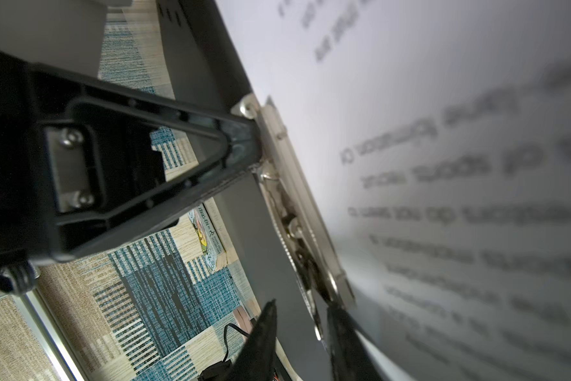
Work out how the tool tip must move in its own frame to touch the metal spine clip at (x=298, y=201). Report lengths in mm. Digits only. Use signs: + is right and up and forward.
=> (-1, 45, 14)
